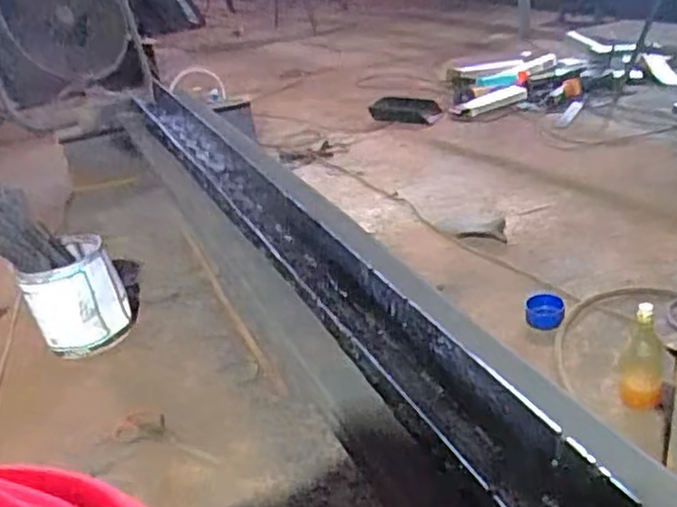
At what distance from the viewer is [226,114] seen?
6.967 ft

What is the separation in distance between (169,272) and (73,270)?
398 mm

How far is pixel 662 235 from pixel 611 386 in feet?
2.03

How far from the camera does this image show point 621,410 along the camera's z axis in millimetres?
1058

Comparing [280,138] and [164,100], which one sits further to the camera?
[280,138]

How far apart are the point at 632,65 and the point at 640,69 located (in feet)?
0.16

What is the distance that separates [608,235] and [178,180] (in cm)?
107.1

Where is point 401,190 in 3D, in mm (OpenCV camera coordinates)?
(197, -187, 2017)

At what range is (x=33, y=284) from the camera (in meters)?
1.39

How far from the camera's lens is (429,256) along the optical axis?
1.61 m

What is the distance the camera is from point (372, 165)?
2.24m

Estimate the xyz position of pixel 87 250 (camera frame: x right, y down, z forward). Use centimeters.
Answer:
(-49.4, -0.5, 147.3)

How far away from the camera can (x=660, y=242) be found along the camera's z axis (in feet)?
5.00

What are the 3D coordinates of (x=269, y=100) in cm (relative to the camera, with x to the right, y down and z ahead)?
(-25.1, -59.8, 273.0)

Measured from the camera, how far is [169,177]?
1772mm

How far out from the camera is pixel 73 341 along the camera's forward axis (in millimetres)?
1453

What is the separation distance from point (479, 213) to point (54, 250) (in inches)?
40.71

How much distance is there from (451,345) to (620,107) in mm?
1871

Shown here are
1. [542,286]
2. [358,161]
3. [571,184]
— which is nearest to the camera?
[542,286]

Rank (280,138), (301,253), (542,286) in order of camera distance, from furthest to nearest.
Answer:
(280,138)
(542,286)
(301,253)

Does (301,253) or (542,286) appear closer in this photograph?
(301,253)

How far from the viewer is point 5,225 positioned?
4.481 feet

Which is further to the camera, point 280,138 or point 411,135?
point 280,138
